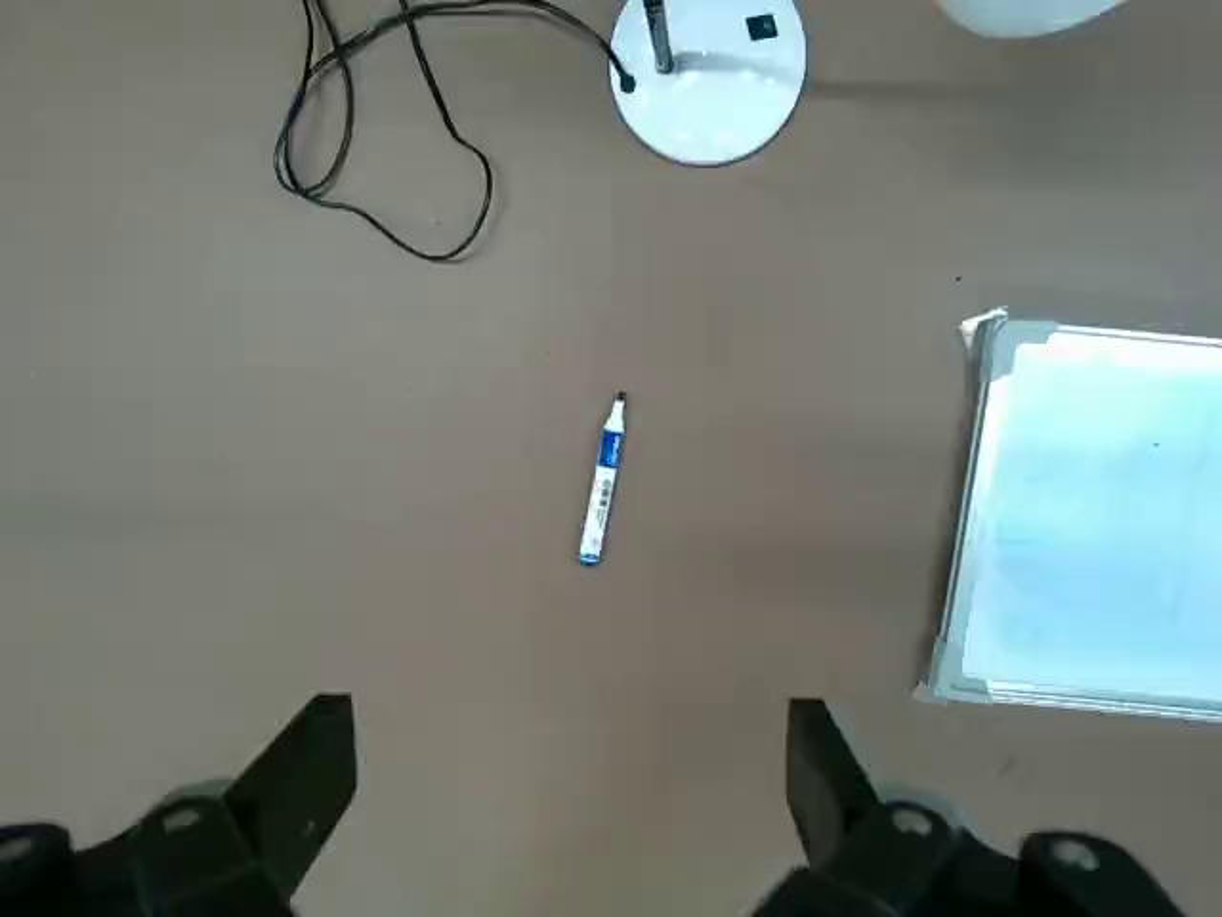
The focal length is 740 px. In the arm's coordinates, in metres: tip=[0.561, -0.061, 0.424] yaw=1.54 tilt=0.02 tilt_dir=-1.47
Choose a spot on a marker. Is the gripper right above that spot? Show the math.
Marker: at (604, 480)
Where the gripper would land: (623, 463)
Error right in the image ≈ -0.015 m
Error up in the image ≈ -0.011 m
Image right, in the arm's axes = (cos(yaw), sin(yaw)) = (cos(1.54), sin(1.54)) = (0.031, 1.000)
Image up, in the arm's axes = (-sin(yaw), cos(yaw)) = (-1.000, 0.031)
Move = error right × image right + error up × image up = -0.015 × (0.031, 1.000) + (-0.011) × (-1.000, 0.031) = (0.011, -0.015) m
New position = tip + move = (0.561, -0.061) + (0.011, -0.015) = (0.572, -0.076) m
Length of the move = √(0.011² + (-0.015)²) = 0.019 m
Lined up (within 0.02 m)? 0.019 < 0.02, so yes
